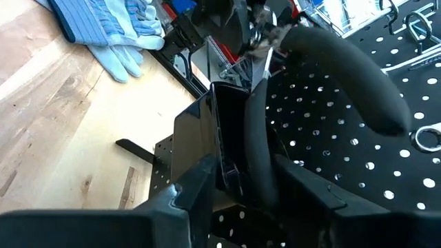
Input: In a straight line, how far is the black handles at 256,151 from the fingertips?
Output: 2 centimeters
